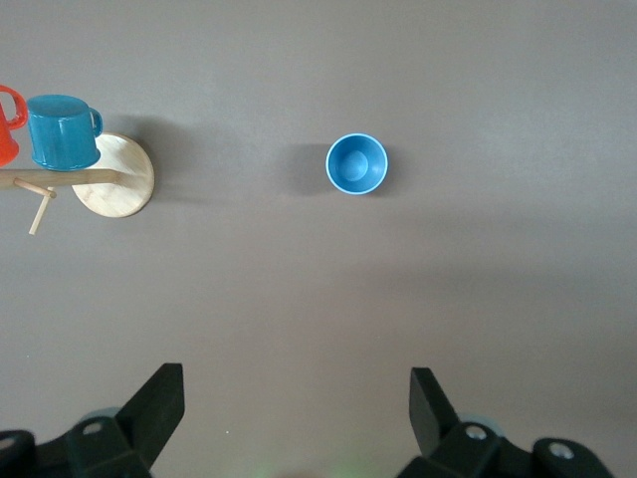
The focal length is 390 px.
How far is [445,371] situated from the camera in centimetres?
65.4

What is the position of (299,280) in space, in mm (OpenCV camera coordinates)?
(-37, 60, 628)

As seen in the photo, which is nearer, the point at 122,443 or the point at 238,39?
the point at 122,443

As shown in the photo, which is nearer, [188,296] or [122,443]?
[122,443]

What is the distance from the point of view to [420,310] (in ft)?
2.08

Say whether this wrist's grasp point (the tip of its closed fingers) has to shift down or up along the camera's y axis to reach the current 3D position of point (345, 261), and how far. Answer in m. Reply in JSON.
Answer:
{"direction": "up", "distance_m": 0.033}

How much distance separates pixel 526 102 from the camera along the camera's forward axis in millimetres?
573

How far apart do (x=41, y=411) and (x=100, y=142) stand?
0.49 metres

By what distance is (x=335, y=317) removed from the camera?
63.9cm

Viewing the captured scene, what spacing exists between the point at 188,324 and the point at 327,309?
0.24 m

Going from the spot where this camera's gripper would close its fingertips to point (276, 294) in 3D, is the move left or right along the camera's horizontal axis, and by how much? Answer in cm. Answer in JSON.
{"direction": "left", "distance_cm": 6.4}

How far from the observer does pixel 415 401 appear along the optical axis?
0.14m

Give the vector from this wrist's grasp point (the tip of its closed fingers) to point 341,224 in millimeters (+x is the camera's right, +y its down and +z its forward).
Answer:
(42, -92, 446)

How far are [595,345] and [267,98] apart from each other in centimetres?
66.9

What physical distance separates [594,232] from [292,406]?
1.885 ft

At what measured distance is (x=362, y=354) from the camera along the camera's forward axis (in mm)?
650

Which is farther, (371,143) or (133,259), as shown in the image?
(133,259)

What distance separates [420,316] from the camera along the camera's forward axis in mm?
636

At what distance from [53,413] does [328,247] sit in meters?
0.57

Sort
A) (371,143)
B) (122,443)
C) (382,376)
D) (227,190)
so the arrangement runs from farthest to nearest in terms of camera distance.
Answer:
(382,376) > (227,190) > (371,143) > (122,443)

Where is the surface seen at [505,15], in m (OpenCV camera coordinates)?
(0.265, -0.329, 0.552)

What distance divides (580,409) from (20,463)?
807 millimetres

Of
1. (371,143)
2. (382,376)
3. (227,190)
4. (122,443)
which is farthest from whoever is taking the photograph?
(382,376)

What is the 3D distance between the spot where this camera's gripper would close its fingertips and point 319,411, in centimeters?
55.8

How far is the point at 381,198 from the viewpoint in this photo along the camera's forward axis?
23.72 inches

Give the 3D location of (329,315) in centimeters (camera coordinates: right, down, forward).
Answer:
(1.4, 11.9, 63.8)

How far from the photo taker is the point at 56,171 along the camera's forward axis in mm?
471
